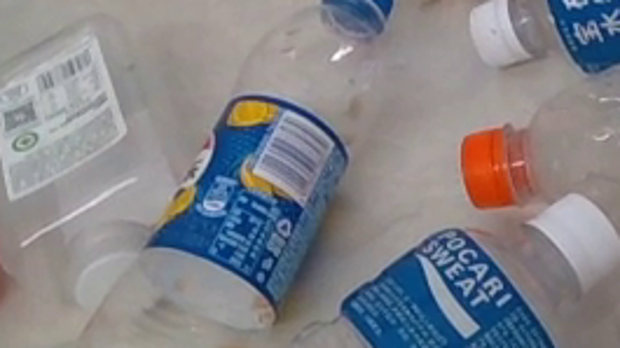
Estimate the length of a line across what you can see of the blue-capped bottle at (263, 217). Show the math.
Actual size ≈ 5.5 cm
Opposite edges: (187, 172), (309, 245)
Apparent size = sqrt((309 - 187)^2 + (245 - 172)^2) = 142 px
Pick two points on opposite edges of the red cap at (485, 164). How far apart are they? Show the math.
Actual size ≈ 2.9 cm
Opposite edges: (479, 131), (493, 206)
Apparent size = sqrt((493 - 479)^2 + (206 - 131)^2) = 76 px
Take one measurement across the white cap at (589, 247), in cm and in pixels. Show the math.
Actual size ≈ 2.9 cm
Opposite edges: (554, 204), (609, 271)
Apparent size = sqrt((609 - 554)^2 + (271 - 204)^2) = 87 px
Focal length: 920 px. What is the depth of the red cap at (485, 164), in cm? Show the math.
Depth = focal length * actual size / apparent size = 920 * 2.9 / 76 = 35.1 cm
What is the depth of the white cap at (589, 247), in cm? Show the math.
Depth = focal length * actual size / apparent size = 920 * 2.9 / 87 = 30.7 cm
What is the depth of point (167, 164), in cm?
39.1
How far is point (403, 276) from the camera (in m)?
0.29
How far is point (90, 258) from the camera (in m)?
0.37
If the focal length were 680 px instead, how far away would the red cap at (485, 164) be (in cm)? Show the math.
Depth = focal length * actual size / apparent size = 680 * 2.9 / 76 = 25.9 cm
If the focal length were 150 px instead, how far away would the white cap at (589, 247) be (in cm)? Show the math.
Depth = focal length * actual size / apparent size = 150 * 2.9 / 87 = 5.0 cm
